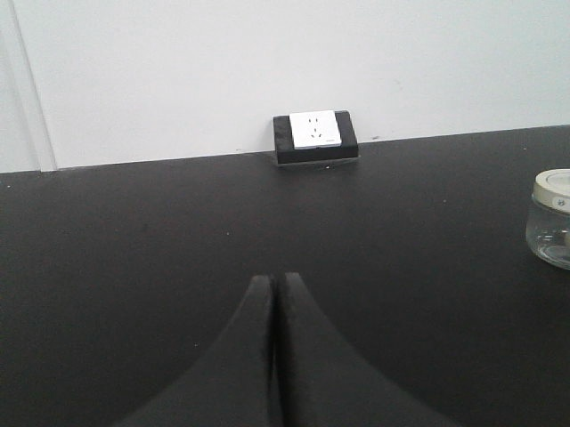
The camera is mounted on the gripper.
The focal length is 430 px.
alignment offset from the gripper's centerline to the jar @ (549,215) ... 25.8 cm to the right / 9.9 cm down
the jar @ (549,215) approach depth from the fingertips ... 26.9 cm
